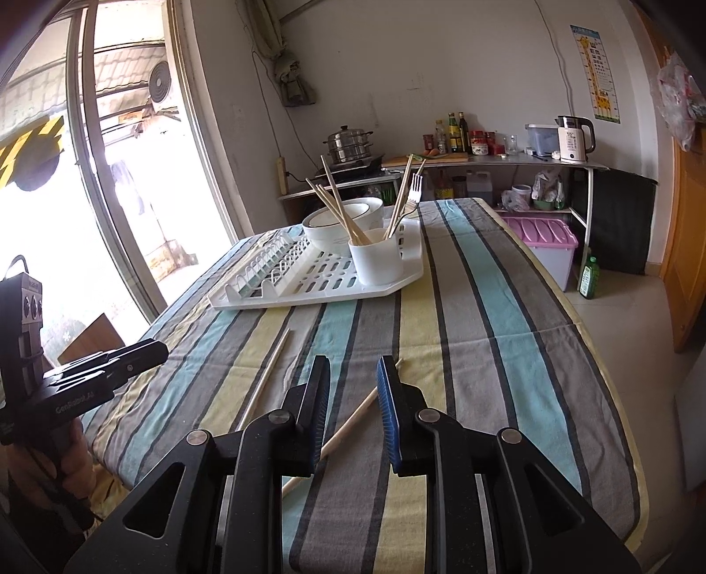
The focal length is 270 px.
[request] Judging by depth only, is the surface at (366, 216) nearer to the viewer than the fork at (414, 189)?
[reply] no
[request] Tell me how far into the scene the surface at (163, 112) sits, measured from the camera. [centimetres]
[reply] about 158.7 centimetres
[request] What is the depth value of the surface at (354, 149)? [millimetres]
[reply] about 1375 millimetres
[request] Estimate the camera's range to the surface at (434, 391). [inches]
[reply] about 8.8 inches
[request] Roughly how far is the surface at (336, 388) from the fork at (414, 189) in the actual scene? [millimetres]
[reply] about 269 millimetres
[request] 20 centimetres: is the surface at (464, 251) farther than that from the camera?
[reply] yes
